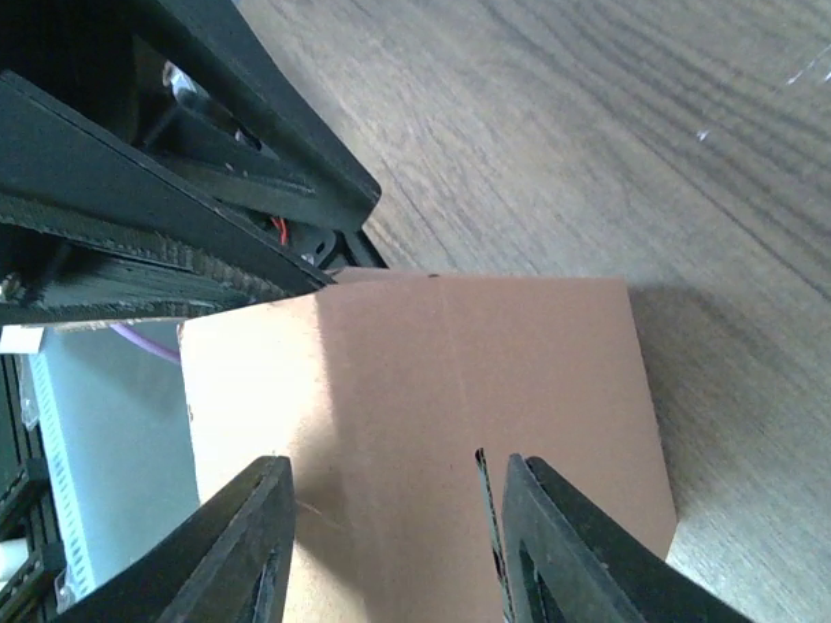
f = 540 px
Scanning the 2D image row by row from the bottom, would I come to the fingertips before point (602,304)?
yes
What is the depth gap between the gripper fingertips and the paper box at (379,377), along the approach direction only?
1.7 centimeters
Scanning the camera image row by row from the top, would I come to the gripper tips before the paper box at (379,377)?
no
